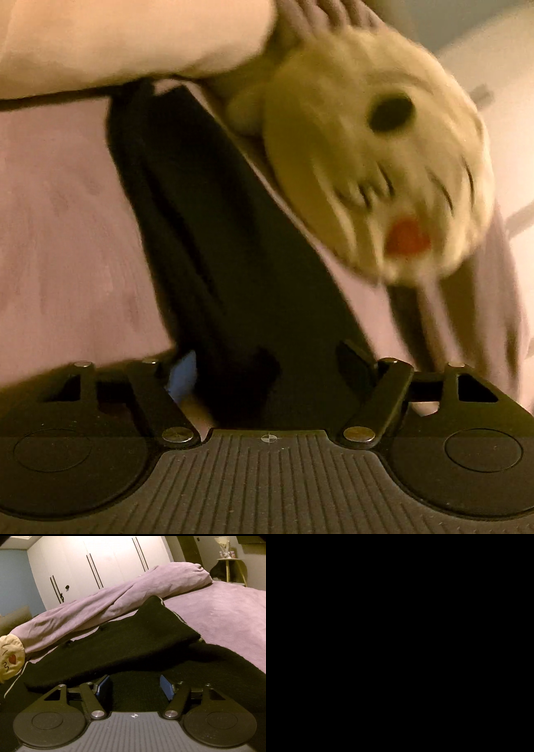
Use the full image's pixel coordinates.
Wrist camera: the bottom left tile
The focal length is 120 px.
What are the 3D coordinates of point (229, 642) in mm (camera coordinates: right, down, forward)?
(141, -9, 146)

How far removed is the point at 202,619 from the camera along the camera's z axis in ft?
0.766

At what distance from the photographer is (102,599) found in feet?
1.751

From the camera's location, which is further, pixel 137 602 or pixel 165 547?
pixel 165 547

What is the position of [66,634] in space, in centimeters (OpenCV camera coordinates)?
(-32.9, -6.5, 53.9)

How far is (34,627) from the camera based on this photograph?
0.489 metres

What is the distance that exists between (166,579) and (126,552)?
171.7 centimetres

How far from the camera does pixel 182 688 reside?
83mm

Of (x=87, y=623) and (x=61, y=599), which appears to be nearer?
(x=87, y=623)

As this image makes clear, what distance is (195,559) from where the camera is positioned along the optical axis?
2.227m

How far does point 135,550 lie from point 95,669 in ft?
7.108

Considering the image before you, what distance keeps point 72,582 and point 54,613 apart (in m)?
1.722

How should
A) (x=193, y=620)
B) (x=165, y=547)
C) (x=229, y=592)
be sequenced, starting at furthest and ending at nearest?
(x=165, y=547) → (x=229, y=592) → (x=193, y=620)

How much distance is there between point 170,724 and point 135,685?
8.1 centimetres

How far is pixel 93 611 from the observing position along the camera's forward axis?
0.509m

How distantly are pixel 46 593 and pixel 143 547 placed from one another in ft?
6.455

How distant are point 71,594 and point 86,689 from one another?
2.288 metres

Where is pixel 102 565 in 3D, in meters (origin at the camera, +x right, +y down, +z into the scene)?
(-0.534, -1.359, 1.680)

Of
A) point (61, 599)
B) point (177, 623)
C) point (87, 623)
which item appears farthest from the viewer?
point (61, 599)

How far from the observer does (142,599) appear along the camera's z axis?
1.581ft

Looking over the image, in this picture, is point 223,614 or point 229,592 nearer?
point 223,614

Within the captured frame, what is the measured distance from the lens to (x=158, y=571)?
1.664ft

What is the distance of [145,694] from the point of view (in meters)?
0.115
